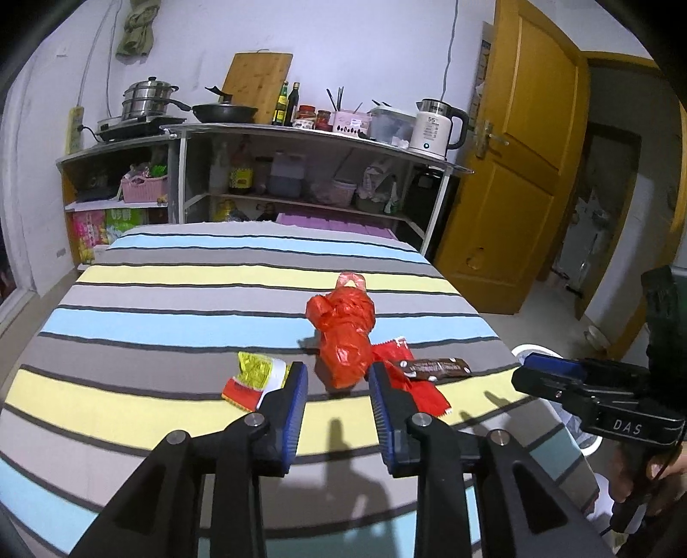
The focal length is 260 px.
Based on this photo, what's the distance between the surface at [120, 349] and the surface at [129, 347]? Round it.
1 centimetre
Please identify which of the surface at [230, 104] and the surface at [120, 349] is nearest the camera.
the surface at [120, 349]
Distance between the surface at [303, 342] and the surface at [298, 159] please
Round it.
106 centimetres
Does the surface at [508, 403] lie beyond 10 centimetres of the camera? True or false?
true
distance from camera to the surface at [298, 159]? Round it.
106 centimetres
